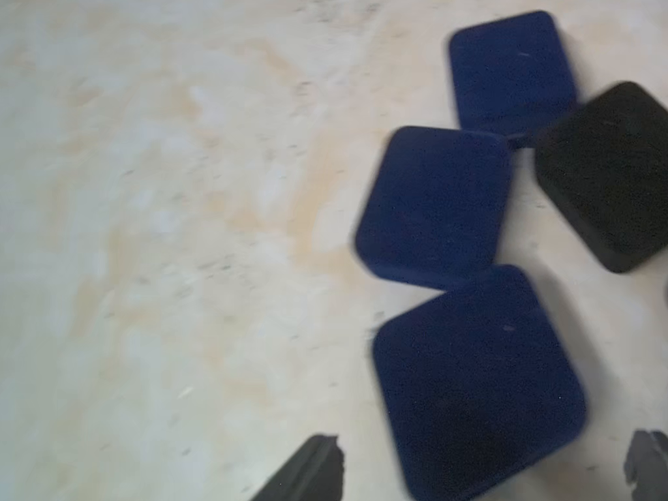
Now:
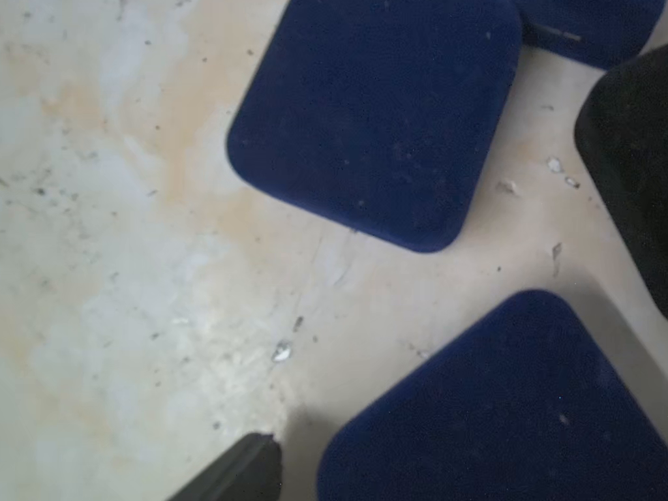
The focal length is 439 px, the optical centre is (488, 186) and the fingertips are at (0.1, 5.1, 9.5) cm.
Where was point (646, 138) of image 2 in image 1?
[564, 161]
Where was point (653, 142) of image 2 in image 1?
[569, 162]
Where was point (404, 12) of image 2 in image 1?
[443, 154]
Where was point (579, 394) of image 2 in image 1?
[521, 316]
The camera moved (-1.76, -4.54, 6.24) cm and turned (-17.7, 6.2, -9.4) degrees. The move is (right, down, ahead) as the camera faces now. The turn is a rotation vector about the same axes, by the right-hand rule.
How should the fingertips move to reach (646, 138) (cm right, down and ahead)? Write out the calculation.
Match in image 1: (564, 161)
Lens distortion: small
With the camera's turn undone = (564, 161) rotated by (17.7, -6.2, 9.4) degrees = (534, 30)
Shift in x = 534 - 646 = -112 px
Pixels from centre = 534 - 488 = 46 px
Depth = (focal length × move right - pixels from centre × move ahead) / shift = (439 × (-1.76) - 46 × 6.24) / (-112) = (-772.64 - 287.04) / (-112) = -1059.68 / (-112) = 9.5 cm
Right of the camera = (x - centre x) × depth / focal length = (646 - 488) × 9.5 / 439 = 3.4 cm
Down from the camera = (y - centre y) × depth / focal length = (138 - 186) × 9.5 / 439 = -1.0 cm
From the fingertips = (right, down, depth) - fingertips = (3.4, -1.0, 9.5) - (0.1, 5.1, 9.5) = (3.3, -6.1, 0.0) cm
Between the fingers? no
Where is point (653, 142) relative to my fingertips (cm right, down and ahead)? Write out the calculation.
Match in image 1: (569, 162)
Lens distortion: small
With the camera's turn undone = (569, 162) rotated by (17.7, -6.2, 9.4) degrees = (539, 32)
Shift in x = 539 - 653 = -114 px
Pixels from centre = 539 - 488 = 51 px
Depth = (focal length × move right - pixels from centre × move ahead) / shift = (439 × (-1.76) - 51 × 6.24) / (-114) = (-772.64 - 318.24) / (-114) = -1090.88 / (-114) = 9.6 cm
Right of the camera = (x - centre x) × depth / focal length = (653 - 488) × 9.6 / 439 = 3.6 cm
Down from the camera = (y - centre y) × depth / focal length = (142 - 186) × 9.6 / 439 = -1.0 cm
From the fingertips = (right, down, depth) - fingertips = (3.6, -1.0, 9.6) - (0.1, 5.1, 9.5) = (3.5, -6.1, 0.1) cm
Between the fingers? no
